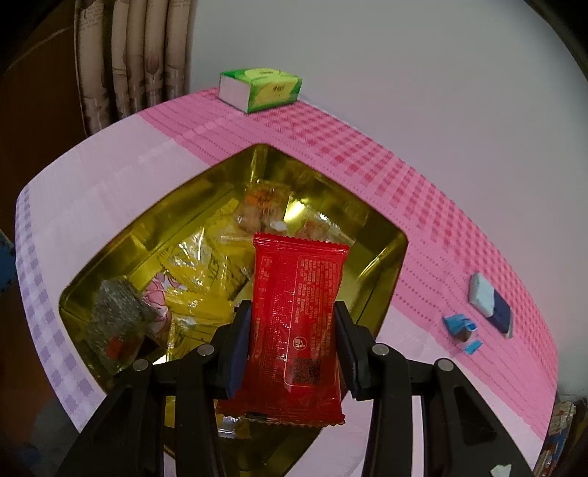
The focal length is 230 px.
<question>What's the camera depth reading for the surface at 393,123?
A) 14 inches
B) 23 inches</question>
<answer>A) 14 inches</answer>
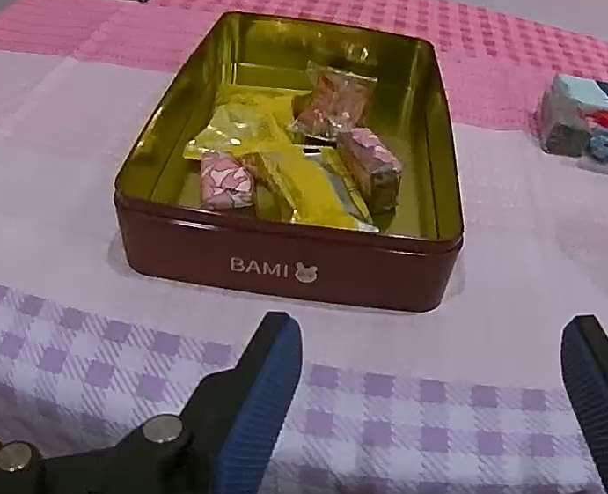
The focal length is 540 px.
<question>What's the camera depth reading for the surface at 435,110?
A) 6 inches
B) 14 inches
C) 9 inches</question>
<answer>B) 14 inches</answer>
